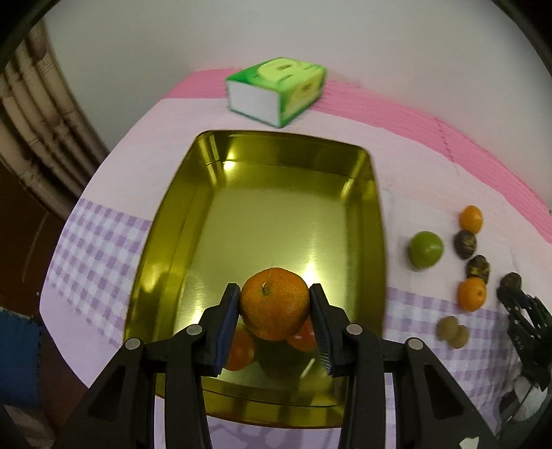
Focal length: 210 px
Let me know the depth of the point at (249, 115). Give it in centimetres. 27.5 centimetres.
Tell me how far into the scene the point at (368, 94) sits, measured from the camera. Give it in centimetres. 32.8 centimetres.
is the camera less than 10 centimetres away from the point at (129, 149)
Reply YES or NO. NO.
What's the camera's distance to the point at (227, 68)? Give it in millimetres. 374 millimetres.
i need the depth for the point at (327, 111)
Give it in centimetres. 29.3 centimetres.
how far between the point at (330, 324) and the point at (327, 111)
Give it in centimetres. 32.2 centimetres.
